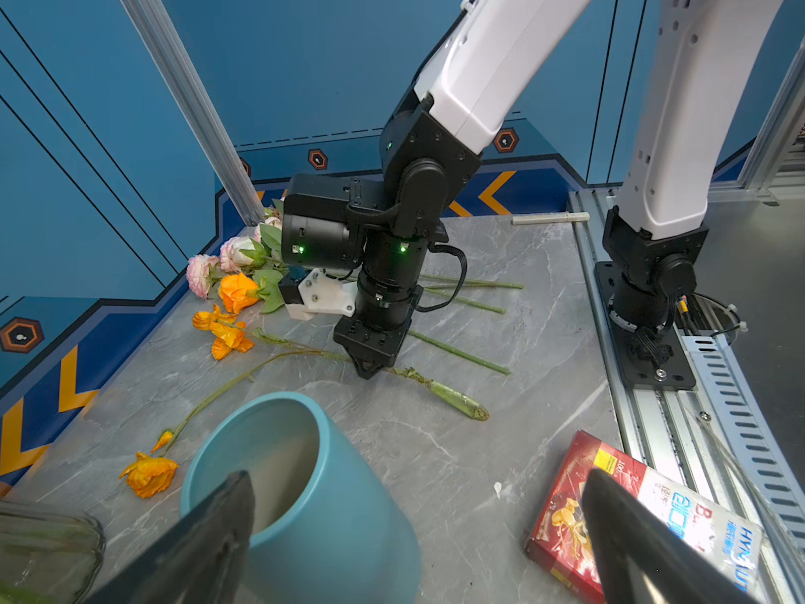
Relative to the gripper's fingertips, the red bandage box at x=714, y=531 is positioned 9 inches right, 7 inches down and 3 inches forward.
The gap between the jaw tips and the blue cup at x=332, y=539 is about 4 inches.
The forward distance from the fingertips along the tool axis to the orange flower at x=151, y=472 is 8 inches.
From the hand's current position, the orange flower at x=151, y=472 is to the left.
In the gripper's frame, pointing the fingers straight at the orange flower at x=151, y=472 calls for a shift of 11 inches left and 10 inches down.
